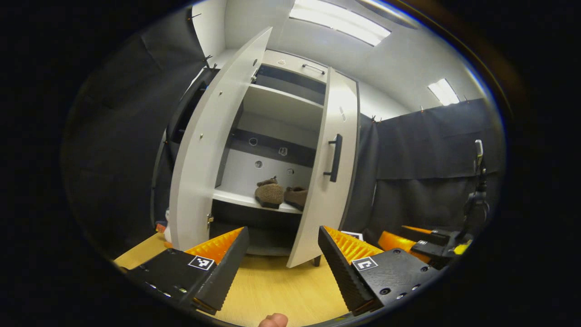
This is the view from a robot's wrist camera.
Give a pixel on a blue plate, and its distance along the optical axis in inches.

No blue plate in view

Do you have the shoe cabinet in sight?

Yes

How far is it from the spot at pixel (272,70) over to the spot at pixel (309,156)? Roughly is fine.

Roughly 23 inches

